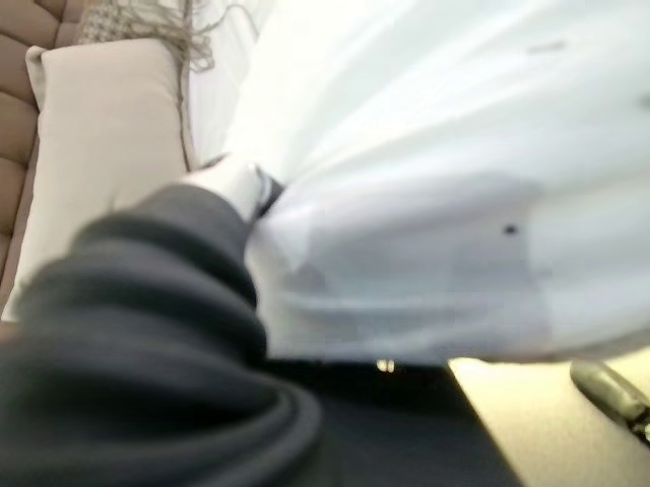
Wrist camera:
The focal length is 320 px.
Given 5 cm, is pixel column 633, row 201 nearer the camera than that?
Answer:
no
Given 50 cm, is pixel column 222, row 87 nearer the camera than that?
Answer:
no
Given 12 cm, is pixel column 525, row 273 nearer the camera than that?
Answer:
yes
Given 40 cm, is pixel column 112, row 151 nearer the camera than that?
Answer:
no
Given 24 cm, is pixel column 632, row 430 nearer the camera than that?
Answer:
no
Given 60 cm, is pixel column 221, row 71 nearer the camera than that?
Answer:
no
